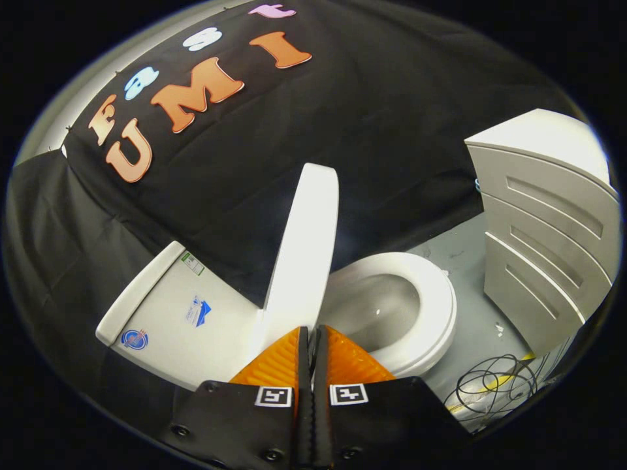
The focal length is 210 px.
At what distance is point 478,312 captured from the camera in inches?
21.32

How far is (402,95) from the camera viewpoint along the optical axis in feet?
2.334

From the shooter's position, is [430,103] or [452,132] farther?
[452,132]

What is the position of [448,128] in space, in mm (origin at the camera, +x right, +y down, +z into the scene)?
(675, -621, 784)

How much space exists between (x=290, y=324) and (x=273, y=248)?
3.232 ft

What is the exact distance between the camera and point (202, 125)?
735 millimetres

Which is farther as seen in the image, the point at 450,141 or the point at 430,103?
the point at 450,141

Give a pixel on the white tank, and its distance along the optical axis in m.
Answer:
(175,313), 0.353 m

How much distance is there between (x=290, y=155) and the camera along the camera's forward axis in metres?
0.855

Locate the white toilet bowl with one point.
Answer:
(410, 307)

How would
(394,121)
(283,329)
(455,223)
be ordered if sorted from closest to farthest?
1. (283,329)
2. (394,121)
3. (455,223)

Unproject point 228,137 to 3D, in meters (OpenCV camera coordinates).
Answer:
(-0.365, -0.489, 0.784)

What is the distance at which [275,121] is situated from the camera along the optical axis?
77.0 centimetres

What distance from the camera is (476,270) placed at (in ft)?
2.285

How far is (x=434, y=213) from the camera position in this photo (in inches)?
41.01

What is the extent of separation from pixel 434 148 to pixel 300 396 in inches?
44.97

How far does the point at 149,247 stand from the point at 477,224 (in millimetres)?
1788

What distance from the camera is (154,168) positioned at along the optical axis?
0.798 m

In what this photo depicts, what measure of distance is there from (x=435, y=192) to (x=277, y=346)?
1142 millimetres
